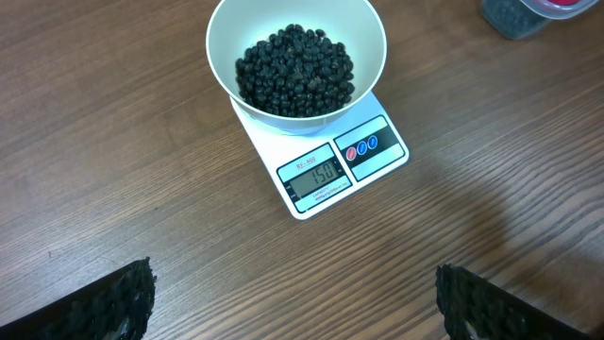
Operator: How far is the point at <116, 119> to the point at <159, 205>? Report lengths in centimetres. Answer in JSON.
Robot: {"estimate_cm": 12.0}
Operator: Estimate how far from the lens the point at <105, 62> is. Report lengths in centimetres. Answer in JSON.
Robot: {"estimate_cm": 37.9}
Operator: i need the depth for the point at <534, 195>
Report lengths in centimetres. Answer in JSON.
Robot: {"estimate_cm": 35.9}
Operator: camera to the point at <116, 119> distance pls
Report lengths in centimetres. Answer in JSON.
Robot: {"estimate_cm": 35.9}
